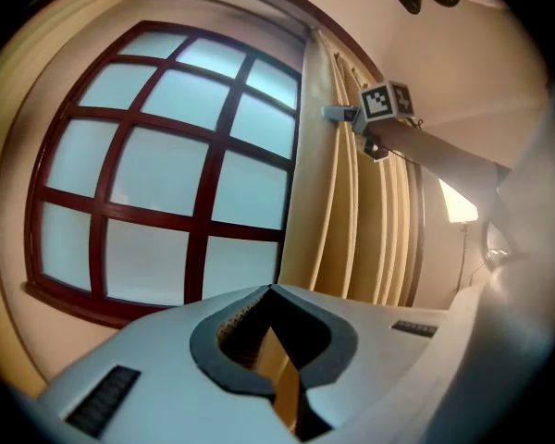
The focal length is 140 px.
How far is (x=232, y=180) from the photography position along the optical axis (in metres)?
0.385

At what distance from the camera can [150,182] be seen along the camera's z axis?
26.7cm

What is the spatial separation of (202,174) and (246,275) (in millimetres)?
327

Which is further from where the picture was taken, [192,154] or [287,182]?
[287,182]

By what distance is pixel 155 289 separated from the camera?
0.280m

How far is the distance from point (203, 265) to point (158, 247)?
12.9 centimetres

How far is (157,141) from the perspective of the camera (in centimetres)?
26.3

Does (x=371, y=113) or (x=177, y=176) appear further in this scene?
(x=177, y=176)

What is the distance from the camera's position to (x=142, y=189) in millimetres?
257

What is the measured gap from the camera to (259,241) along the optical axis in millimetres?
439

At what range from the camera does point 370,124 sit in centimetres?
20.4

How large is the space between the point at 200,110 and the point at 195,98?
5.1cm

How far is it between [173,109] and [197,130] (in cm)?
10.6

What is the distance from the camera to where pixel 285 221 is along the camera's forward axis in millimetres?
488

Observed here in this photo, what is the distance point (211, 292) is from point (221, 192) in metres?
0.293

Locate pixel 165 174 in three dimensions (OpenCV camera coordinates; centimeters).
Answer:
(-28.8, -12.0, 28.5)

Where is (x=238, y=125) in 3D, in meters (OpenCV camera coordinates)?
(-0.124, -0.310, 0.380)

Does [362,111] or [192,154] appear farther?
[192,154]

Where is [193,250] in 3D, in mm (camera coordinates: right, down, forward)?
(-222, 78, 335)

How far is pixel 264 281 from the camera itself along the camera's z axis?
45.2 cm

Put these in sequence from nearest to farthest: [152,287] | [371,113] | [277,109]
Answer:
[371,113], [152,287], [277,109]

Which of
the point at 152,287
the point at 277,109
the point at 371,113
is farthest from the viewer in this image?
the point at 277,109

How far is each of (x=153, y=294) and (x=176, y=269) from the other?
4.01 inches
